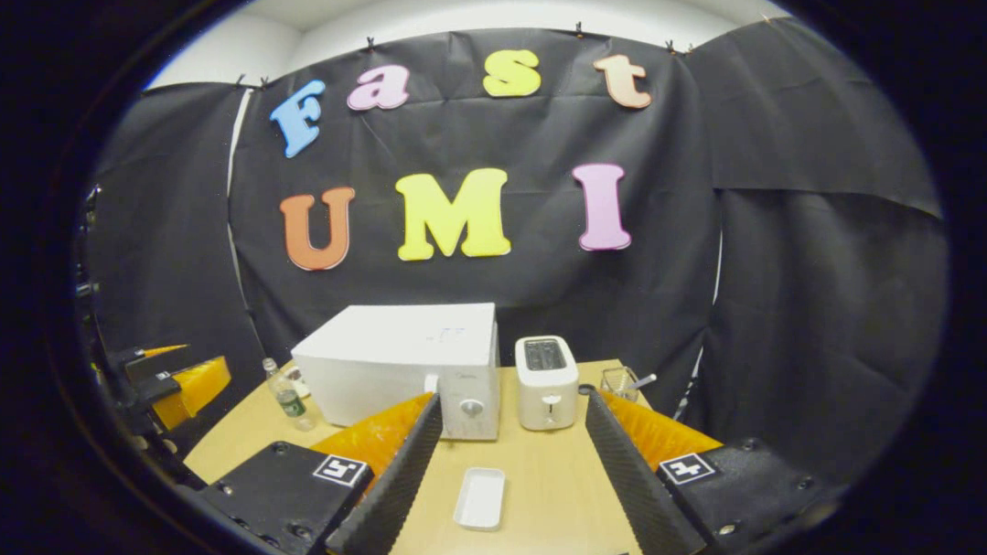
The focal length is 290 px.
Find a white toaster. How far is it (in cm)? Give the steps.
Location: (545, 390)
Opposite edges: (518, 385), (579, 381)
Size in pixels = sqrt((579 - 518)**2 + (385 - 381)**2) = 61 px
Real size ~ 12.2 cm
Distance = focal length * real size / size in pixels = 290 * 12.2 / 61 = 58.0 cm
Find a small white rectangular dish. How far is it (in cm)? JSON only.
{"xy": [482, 497], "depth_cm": 38.7}
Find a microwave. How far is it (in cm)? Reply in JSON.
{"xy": [399, 359], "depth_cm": 48.2}
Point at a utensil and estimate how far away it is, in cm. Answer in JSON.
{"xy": [646, 379], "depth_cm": 55.3}
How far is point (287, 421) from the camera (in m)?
0.551
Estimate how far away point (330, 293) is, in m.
0.917
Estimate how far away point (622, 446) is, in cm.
8.5
